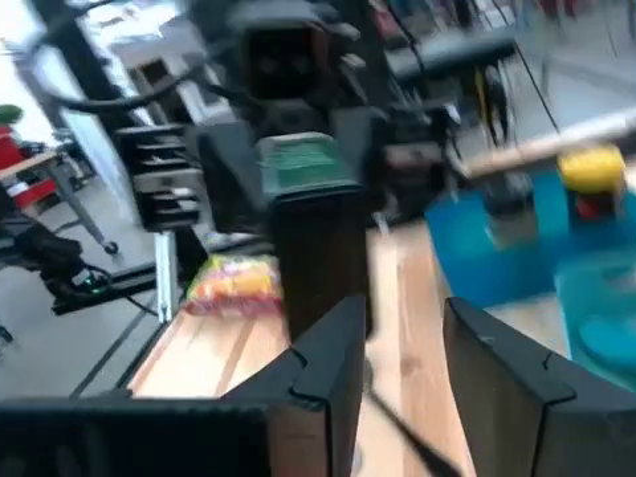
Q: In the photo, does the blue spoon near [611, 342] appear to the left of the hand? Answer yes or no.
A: No
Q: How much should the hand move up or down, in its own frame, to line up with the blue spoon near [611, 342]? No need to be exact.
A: Go 13 cm down.
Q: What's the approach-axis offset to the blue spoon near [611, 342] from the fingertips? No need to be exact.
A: 17 cm more.
